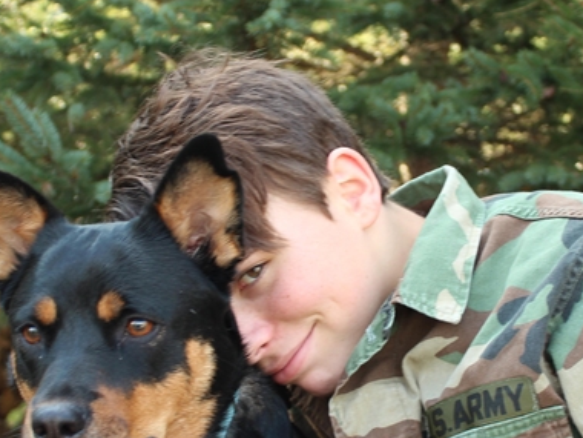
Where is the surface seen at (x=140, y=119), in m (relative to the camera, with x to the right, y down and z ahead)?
(-0.41, -0.27, 2.62)

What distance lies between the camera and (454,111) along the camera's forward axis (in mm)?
3836

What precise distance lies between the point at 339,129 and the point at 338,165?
0.69ft

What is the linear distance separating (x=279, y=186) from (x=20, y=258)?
0.70 m

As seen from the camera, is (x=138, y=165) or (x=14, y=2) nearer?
(x=138, y=165)

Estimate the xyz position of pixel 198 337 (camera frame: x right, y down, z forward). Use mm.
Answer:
(-210, 268, 2185)

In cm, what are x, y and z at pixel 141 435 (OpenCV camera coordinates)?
(-31, 46, 203)

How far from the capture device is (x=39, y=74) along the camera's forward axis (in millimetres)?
3843

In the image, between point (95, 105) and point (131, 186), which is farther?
point (95, 105)

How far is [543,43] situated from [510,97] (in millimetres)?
318

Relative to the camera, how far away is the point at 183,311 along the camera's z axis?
2165 mm

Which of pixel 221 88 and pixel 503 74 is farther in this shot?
pixel 503 74

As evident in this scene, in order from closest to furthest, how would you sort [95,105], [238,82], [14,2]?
[238,82] < [95,105] < [14,2]

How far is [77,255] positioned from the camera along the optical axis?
86.7 inches

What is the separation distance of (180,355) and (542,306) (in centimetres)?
80

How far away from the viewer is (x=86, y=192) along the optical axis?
3600 millimetres

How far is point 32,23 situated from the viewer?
3.99 metres

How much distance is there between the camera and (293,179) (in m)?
2.26

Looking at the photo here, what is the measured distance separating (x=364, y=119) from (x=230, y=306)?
182cm

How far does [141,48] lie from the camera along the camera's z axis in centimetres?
367

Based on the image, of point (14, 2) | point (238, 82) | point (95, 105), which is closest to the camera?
point (238, 82)

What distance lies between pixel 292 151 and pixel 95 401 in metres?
0.74

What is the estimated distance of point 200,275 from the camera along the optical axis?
224cm
